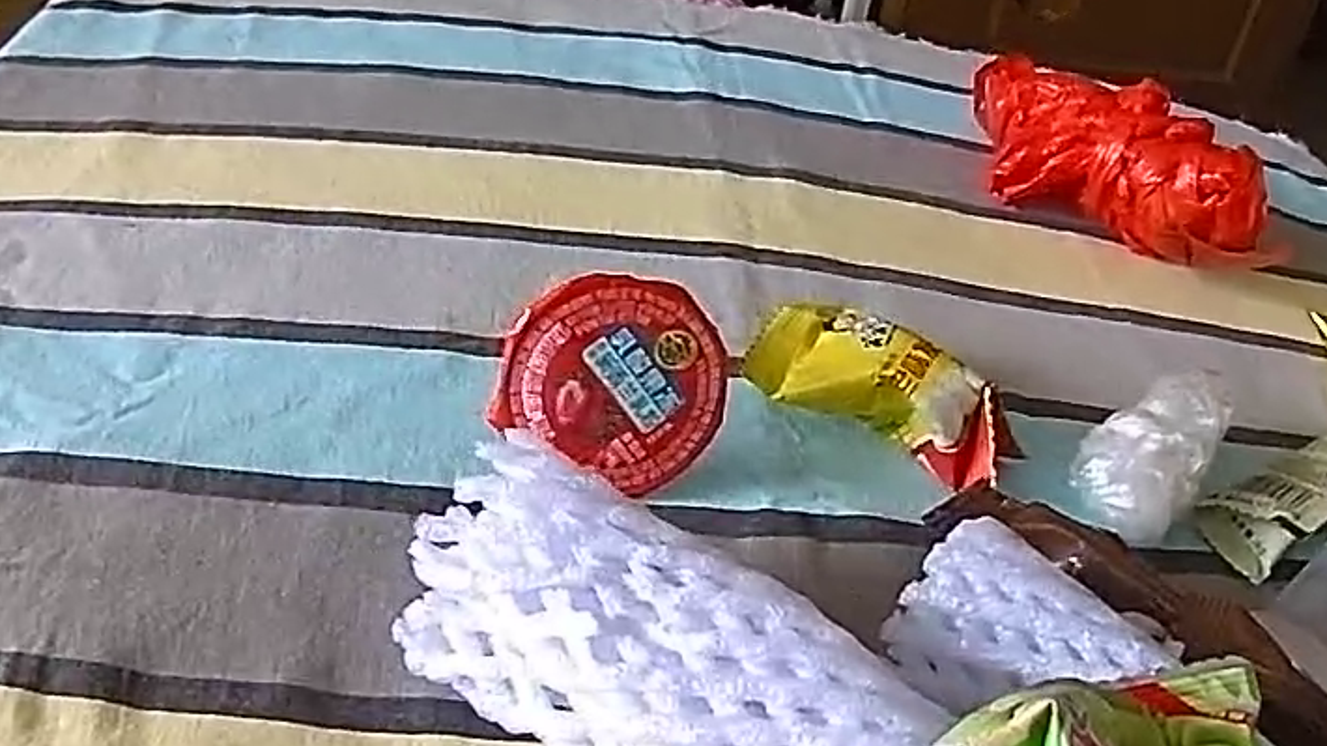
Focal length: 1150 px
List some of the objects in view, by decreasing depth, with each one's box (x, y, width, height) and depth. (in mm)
- red plastic bag: [972, 54, 303, 210]; 323 mm
- yellow snack wrapper: [740, 303, 275, 187]; 247 mm
- crumpled clear plastic: [1071, 372, 161, 174]; 233 mm
- red round lid: [490, 273, 239, 224]; 222 mm
- white foam fruit net: [882, 518, 301, 194]; 188 mm

